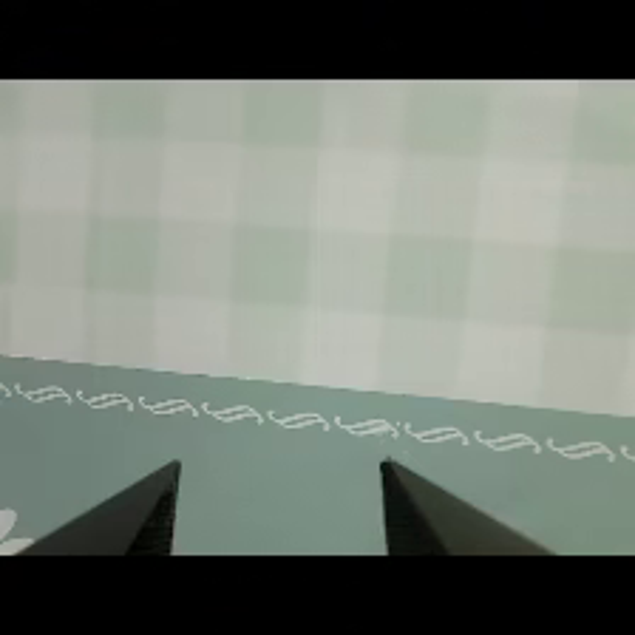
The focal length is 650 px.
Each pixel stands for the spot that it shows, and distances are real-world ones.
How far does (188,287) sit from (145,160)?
0.068 metres

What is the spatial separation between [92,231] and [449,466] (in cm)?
21.9

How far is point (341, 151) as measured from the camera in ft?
1.046

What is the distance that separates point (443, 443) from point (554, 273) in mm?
98

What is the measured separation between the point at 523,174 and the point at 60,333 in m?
0.246

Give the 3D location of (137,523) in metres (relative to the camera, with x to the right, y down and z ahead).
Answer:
(-0.032, 0.039, 0.149)

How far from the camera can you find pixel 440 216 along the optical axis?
317 mm

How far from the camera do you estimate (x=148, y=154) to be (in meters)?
0.330

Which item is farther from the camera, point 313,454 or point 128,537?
point 313,454

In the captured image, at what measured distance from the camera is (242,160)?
325 millimetres

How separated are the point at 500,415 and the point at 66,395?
0.225m

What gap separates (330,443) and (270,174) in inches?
5.50

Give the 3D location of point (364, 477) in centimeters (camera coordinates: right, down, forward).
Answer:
(4.5, 6.4, 33.4)

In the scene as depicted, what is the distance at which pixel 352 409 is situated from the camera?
0.332 metres

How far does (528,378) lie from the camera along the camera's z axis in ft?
1.048

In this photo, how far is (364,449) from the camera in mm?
333

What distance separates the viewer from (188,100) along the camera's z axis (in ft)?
1.068

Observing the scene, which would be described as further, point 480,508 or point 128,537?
point 480,508

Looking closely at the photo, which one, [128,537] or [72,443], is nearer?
[128,537]

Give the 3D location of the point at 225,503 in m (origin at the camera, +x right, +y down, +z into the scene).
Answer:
(-0.027, 0.079, 0.343)

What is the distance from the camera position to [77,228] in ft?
1.110
